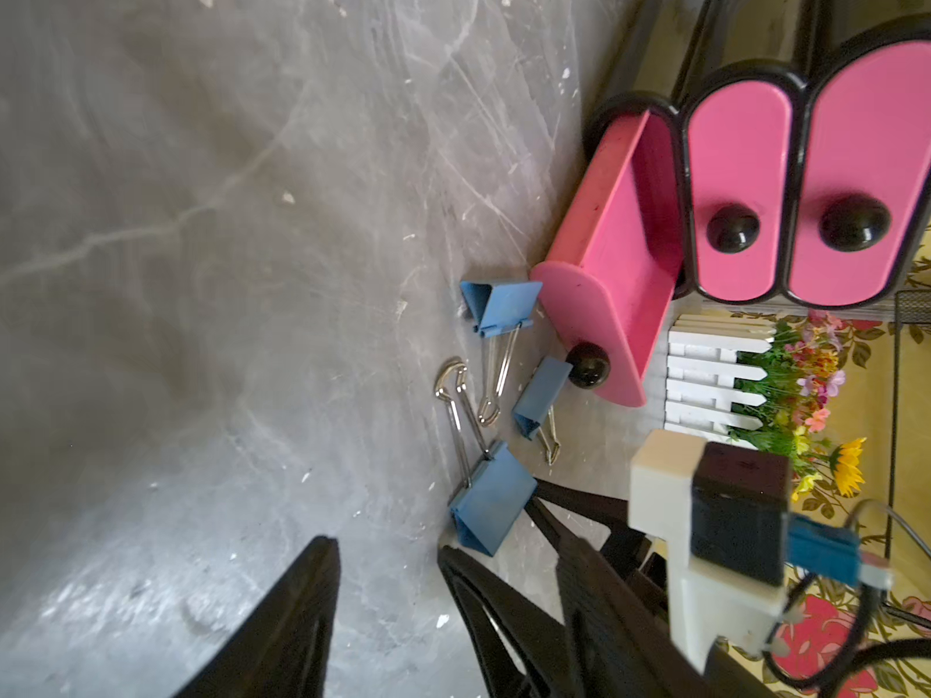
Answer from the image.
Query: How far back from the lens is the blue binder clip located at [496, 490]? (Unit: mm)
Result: 220 mm, roughly.
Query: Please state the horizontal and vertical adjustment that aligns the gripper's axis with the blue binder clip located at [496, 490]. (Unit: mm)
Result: It's 30 mm to the right and 83 mm down in the gripper's frame.
